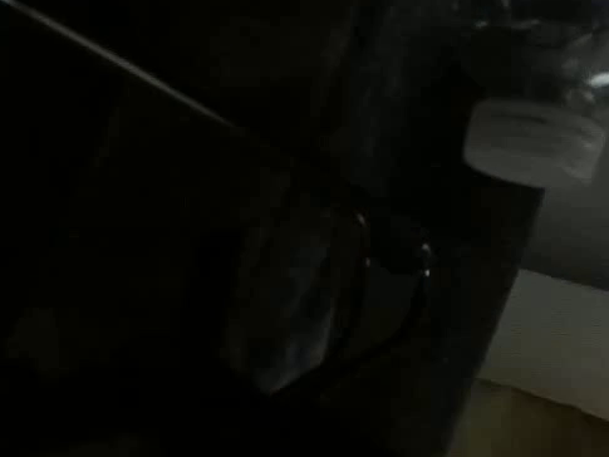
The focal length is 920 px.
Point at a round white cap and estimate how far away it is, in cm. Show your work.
Pixel: (536, 142)
Edges: (467, 130), (599, 157)
Size in pixels = √((599 − 467)² + (157 − 130)²) = 135 px
Actual size ≈ 2.6 cm
Distance from the camera = focal length × actual size / size in pixels = 920 × 2.6 / 135 = 17.7 cm
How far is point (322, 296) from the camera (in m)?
0.278
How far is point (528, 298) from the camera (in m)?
0.754
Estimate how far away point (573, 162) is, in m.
0.180
